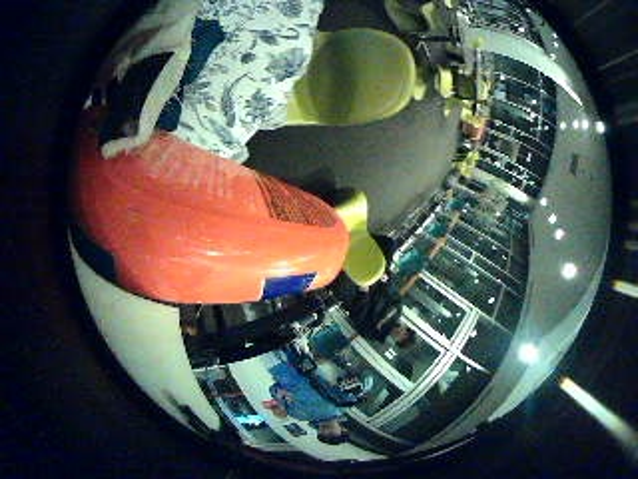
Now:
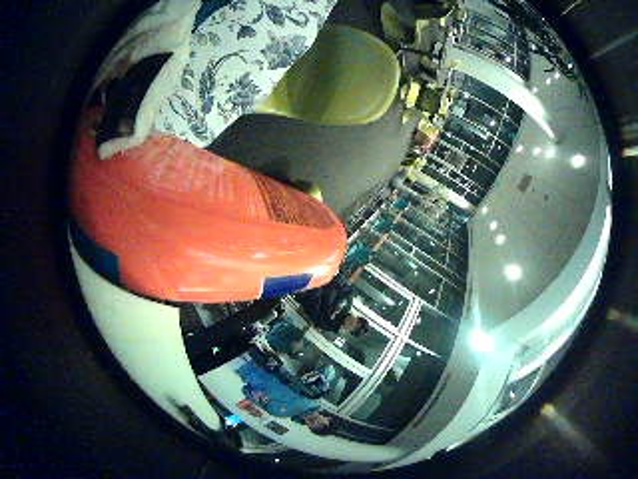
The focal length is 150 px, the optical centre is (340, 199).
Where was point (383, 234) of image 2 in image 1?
[439, 239]
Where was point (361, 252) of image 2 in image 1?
[416, 259]
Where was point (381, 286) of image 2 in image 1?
[439, 296]
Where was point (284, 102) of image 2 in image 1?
[310, 111]
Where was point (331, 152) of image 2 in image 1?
[375, 156]
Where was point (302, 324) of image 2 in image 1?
[349, 332]
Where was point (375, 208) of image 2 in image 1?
[430, 212]
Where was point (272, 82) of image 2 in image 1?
[284, 93]
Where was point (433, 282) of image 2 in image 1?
[493, 290]
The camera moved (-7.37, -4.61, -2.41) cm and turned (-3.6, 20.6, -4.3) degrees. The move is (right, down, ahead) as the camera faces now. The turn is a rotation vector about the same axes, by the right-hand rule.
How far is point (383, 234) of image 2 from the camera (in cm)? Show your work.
Same point in image 1: (439, 239)
Lens distortion: too large to triangulate
Depth ≈ 402.2 cm
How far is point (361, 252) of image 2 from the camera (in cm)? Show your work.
Same point in image 1: (416, 259)
Lens distortion: too large to triangulate
Depth ≈ 276.7 cm
